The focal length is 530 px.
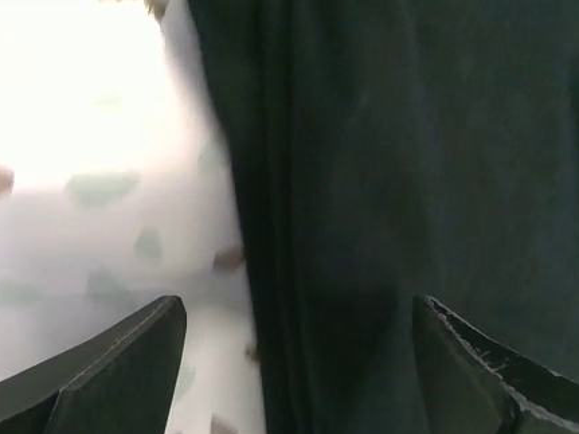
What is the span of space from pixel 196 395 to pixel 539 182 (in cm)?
14.4

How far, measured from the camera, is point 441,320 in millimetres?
117

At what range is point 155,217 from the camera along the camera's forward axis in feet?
0.469

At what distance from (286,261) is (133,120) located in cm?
5.6

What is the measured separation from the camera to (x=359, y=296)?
6.28 inches

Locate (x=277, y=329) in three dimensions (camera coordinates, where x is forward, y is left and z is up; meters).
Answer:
(0.168, 0.004, -0.036)

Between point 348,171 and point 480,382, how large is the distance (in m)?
0.072

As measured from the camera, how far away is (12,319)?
0.133 m

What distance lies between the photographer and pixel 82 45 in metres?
0.125

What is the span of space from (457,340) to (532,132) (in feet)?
0.366

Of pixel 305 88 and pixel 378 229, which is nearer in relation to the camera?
pixel 305 88

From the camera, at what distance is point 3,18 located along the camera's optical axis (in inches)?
4.58

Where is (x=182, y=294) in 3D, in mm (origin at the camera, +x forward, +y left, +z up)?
(152, 31, -22)

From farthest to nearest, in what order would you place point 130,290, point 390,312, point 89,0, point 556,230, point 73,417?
1. point 556,230
2. point 390,312
3. point 130,290
4. point 89,0
5. point 73,417

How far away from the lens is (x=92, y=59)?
126 mm

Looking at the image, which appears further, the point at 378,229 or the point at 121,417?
the point at 378,229

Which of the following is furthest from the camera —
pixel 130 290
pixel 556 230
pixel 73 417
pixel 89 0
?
pixel 556 230

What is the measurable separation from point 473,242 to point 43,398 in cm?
14.8

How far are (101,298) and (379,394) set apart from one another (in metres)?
0.094

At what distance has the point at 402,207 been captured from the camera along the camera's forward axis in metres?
0.156

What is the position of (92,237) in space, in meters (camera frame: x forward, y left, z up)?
(0.137, 0.050, -0.005)

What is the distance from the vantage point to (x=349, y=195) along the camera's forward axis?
14.6cm

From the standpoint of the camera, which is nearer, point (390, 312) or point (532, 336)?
point (390, 312)
